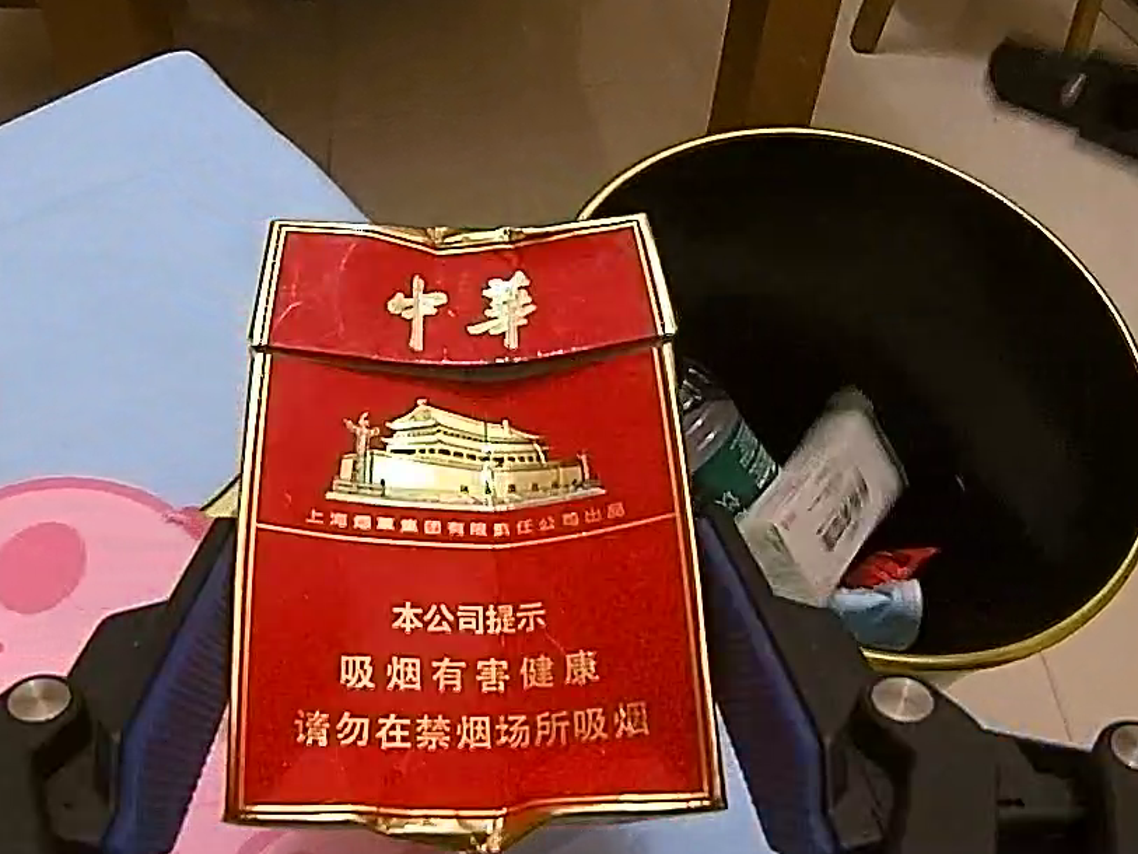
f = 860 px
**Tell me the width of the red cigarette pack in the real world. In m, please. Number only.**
0.060

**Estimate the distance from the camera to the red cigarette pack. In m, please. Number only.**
0.114

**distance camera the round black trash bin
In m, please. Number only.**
0.298

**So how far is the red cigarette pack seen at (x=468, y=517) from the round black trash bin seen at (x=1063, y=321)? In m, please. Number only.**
0.311

